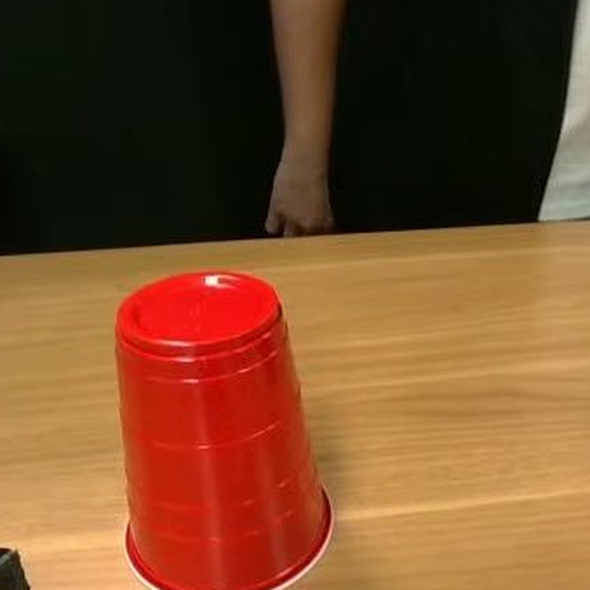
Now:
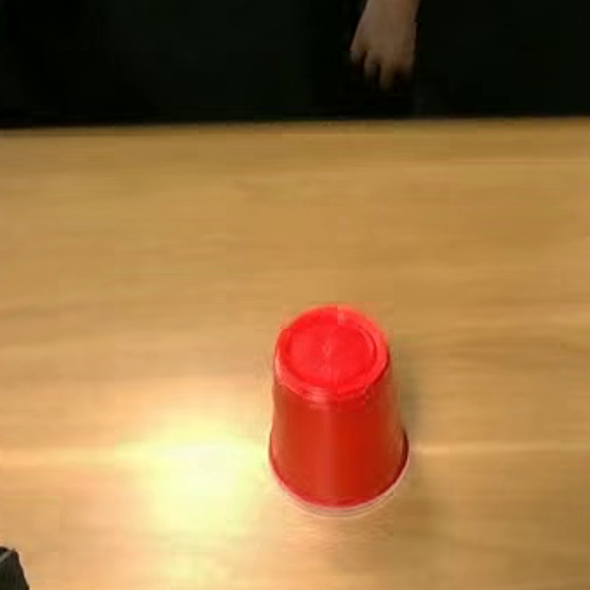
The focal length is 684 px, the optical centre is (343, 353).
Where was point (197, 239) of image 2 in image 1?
[65, 331]
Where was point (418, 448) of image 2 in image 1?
[344, 514]
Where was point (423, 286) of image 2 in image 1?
[340, 353]
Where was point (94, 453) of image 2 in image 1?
out of view
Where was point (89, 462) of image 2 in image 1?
out of view
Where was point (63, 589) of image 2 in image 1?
out of view
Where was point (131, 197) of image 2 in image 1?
out of view
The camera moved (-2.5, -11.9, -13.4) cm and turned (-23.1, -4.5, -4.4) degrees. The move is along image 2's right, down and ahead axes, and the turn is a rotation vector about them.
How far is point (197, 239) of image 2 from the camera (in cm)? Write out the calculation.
Match in image 1: (65, 331)
Lens distortion: small
Corrected for the turn = (65, 331) rotated by (23.1, 4.5, 4.4) degrees = (114, 18)
Shift in y = 18 - 239 = -221 px
Pixels from centre = 18 - 353 = -335 px
Depth = (focal length × move down - pixels from centre × move ahead) / shift = (684 × (-11.9) - (-335) × (-13.4)) / (-221) = (-8139.6 - 4489) / (-221) = -12628.6 / (-221) = 57.1 cm
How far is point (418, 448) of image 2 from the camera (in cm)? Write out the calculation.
Match in image 1: (344, 514)
Lens distortion: small
Corrected for the turn = (344, 514) rotated by (23.1, 4.5, 4.4) degrees = (397, 236)
Shift in y = 236 - 448 = -212 px
Pixels from centre = 236 - 353 = -117 px
Depth = (focal length × move down - pixels from centre × move ahead) / shift = (684 × (-11.9) - (-117) × (-13.4)) / (-212) = (-8139.6 - 1567.8) / (-212) = -9707.4 / (-212) = 45.8 cm
